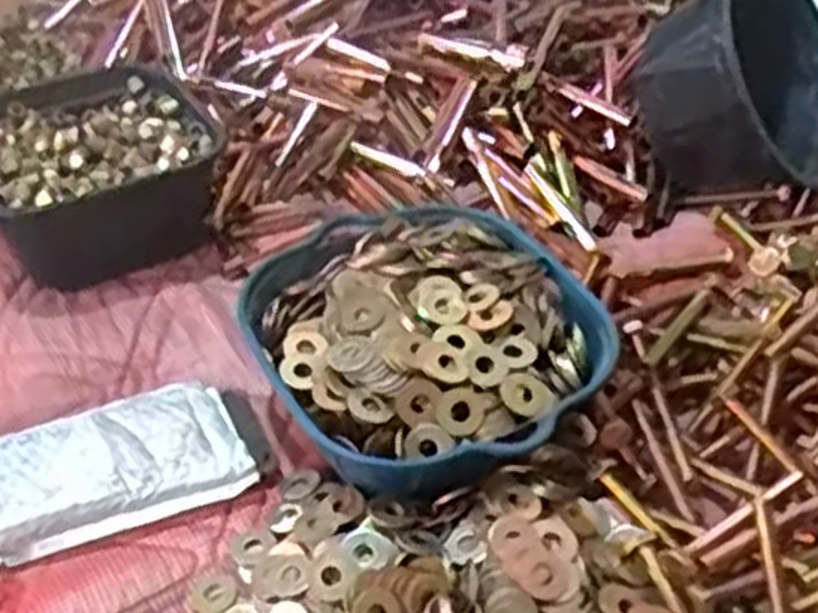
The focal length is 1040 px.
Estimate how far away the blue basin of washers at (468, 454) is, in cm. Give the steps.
Endpoints: (297, 426), (554, 254)
Actual span ≈ 17.7 cm
Apparent span = √((554 − 297)² + (426 − 254)²) = 309 px
Distance = focal length × actual span ÷ apparent span = 1040 × 17.7 ÷ 309 = 59.6 cm
